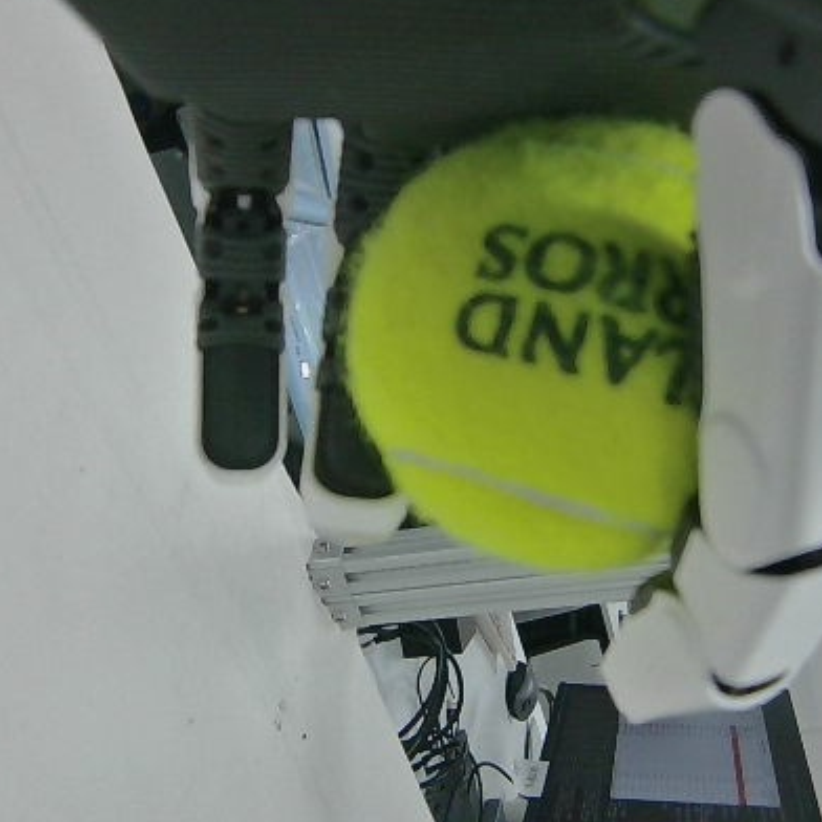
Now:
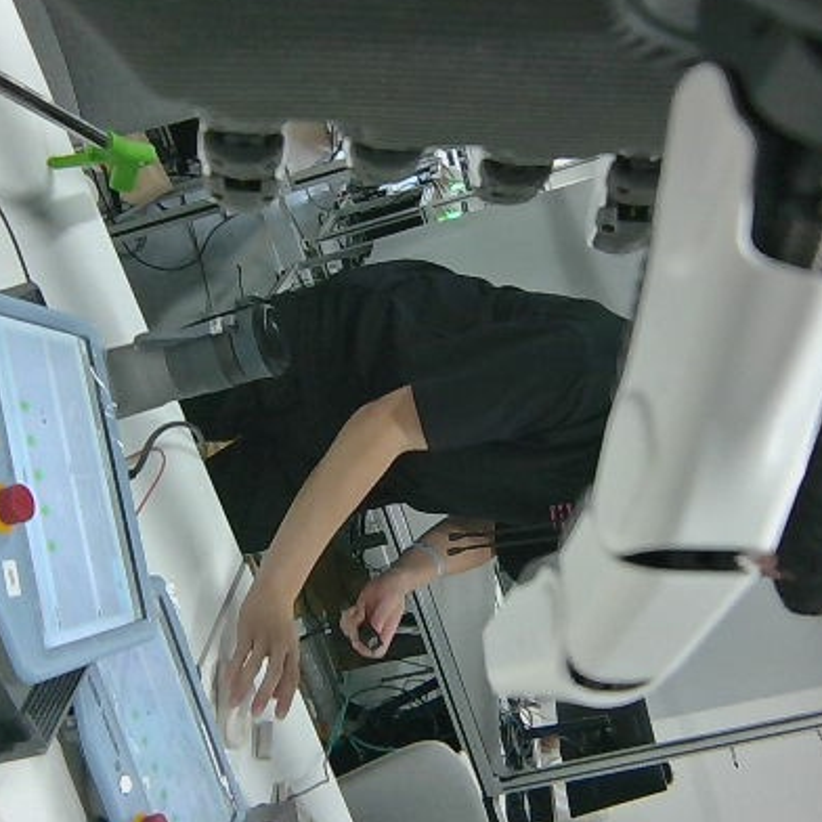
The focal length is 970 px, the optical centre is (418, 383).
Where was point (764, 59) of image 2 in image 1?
on the gripper
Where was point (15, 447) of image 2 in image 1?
out of view
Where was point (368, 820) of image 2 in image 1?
hidden
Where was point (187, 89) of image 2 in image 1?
on the gripper
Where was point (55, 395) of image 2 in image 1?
out of view
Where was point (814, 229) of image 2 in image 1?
on the gripper
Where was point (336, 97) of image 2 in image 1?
on the gripper
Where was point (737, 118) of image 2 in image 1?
on the gripper
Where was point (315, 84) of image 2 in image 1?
on the gripper
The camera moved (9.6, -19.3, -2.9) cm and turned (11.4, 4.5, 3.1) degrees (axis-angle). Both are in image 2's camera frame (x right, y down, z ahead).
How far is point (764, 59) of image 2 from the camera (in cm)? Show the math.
Match in image 1: it moves with the camera, so can't triangulate
Depth ≈ 9.4 cm
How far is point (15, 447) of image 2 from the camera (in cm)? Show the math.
Match in image 1: out of view, so can't triangulate
Depth ≈ 72.4 cm
